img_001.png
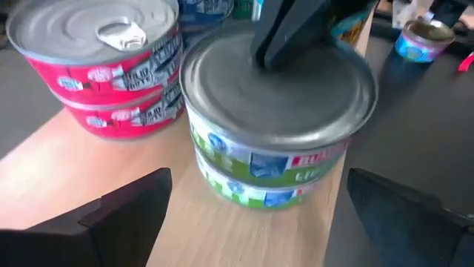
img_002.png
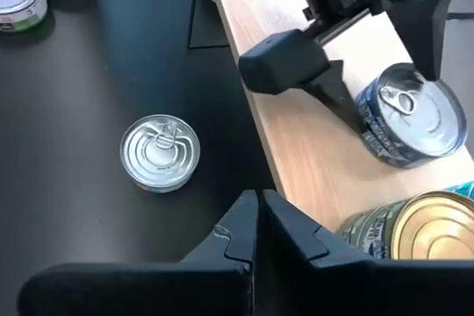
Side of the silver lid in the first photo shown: left.
